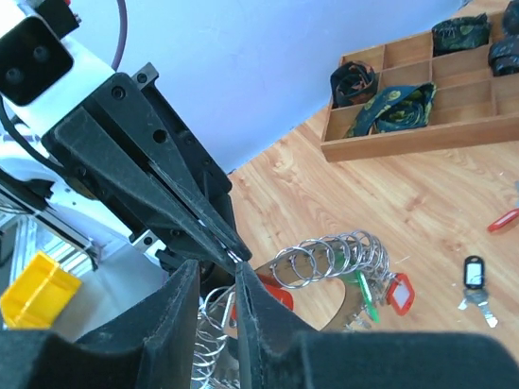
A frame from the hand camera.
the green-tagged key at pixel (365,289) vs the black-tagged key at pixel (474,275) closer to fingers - the green-tagged key
